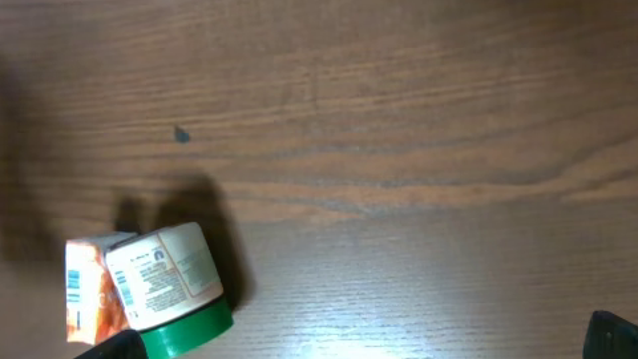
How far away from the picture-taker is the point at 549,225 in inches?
11.31

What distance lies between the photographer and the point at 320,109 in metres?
0.33

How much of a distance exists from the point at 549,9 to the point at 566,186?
12.2 centimetres

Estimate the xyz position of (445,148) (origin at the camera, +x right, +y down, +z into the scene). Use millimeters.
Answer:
(91, -22, 304)

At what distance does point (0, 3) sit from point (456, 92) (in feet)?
1.27

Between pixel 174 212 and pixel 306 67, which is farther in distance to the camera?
pixel 174 212

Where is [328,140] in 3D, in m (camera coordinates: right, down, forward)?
(0.008, -0.029, 0.325)

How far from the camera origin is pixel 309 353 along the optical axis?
1.085 ft

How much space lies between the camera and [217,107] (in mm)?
346

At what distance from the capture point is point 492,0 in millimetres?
296

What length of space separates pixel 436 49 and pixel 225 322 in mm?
243

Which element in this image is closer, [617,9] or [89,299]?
[617,9]

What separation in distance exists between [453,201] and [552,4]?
0.492 ft

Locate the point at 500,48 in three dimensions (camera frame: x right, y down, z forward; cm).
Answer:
(12.7, -9.1, 29.5)

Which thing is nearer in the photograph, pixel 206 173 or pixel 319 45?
pixel 319 45

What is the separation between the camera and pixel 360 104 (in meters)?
0.32

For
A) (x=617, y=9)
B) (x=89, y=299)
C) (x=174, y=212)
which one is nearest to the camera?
(x=617, y=9)

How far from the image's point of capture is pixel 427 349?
0.31 metres

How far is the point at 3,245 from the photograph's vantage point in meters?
0.40

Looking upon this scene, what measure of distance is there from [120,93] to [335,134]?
18.2 cm

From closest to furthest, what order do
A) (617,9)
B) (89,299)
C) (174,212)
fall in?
1. (617,9)
2. (89,299)
3. (174,212)

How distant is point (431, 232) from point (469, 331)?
0.08 m

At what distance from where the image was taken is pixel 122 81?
36.6 centimetres
